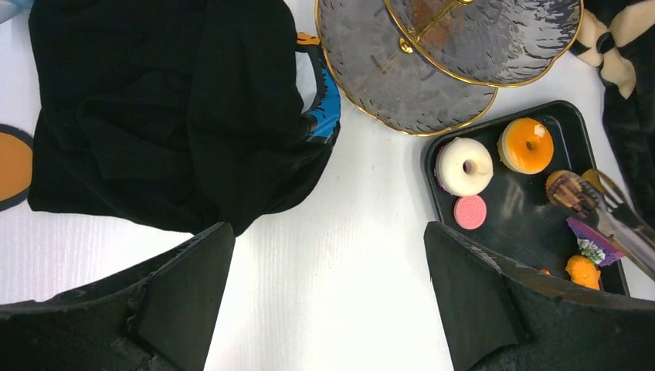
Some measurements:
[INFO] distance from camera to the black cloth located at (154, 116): 11.4 in
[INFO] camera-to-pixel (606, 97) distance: 18.6 in
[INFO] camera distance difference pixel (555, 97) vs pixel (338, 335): 3.2 in
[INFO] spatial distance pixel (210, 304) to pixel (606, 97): 23.1 in
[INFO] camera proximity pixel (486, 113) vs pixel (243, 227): pixel (243, 227)
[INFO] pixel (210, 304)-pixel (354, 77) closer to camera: pixel (210, 304)
